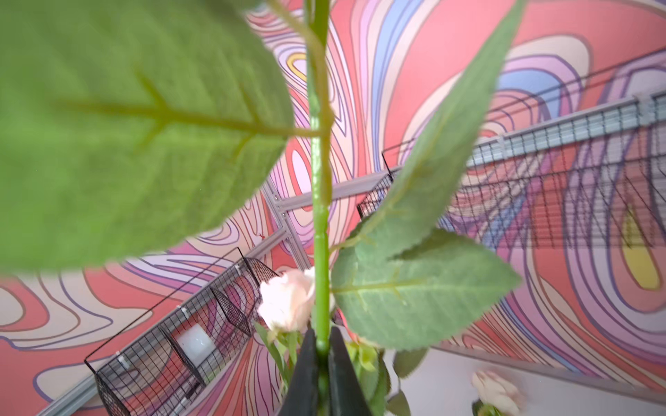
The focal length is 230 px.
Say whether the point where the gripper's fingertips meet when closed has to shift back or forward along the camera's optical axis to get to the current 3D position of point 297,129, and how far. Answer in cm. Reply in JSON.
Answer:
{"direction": "back", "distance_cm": 2.2}

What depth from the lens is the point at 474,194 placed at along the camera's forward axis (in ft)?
1.492

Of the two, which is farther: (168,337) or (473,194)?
(168,337)

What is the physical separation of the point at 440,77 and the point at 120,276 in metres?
0.752

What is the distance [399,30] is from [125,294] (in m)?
0.754

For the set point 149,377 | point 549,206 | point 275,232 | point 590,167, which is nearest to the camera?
point 590,167

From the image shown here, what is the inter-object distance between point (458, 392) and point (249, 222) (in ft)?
2.185

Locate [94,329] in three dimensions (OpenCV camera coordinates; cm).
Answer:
(-45.6, 23.3, 47.1)

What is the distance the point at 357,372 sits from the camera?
174mm

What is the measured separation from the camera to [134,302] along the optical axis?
0.521m

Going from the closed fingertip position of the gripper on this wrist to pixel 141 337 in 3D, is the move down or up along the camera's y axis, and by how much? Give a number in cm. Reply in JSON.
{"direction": "down", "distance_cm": 20.9}

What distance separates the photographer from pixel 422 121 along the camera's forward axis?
46.0 centimetres

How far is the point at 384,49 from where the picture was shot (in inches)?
17.73

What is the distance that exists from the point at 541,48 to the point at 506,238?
0.299 meters

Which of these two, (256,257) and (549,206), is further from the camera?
(256,257)

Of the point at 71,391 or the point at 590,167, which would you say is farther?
the point at 71,391

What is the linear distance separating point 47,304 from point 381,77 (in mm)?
763

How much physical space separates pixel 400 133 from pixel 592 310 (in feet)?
1.488

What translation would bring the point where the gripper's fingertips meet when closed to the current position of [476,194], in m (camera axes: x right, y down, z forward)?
(0.308, -0.074, 0.358)

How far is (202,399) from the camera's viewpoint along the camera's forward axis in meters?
0.589

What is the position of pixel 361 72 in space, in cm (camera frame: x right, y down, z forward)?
(9.0, -26.9, 49.3)

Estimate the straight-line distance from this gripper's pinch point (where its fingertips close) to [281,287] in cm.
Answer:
15.3

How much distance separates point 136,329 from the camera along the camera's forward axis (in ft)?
1.688

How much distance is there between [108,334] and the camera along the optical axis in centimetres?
48.4

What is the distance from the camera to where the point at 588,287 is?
403mm

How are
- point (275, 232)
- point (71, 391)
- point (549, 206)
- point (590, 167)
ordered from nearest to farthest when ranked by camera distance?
point (590, 167)
point (549, 206)
point (71, 391)
point (275, 232)

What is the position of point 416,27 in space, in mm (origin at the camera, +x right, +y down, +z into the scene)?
(171, -297, 409)
